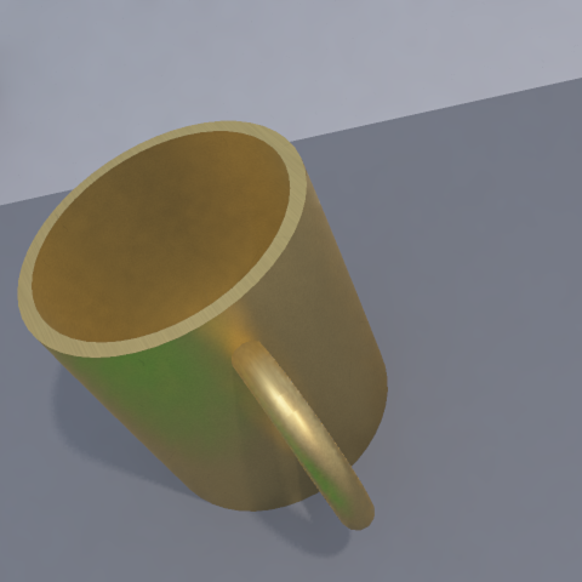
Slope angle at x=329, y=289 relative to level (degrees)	88
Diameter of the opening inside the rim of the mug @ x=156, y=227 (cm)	8.5
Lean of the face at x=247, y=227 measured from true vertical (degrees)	2
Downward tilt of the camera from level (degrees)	44
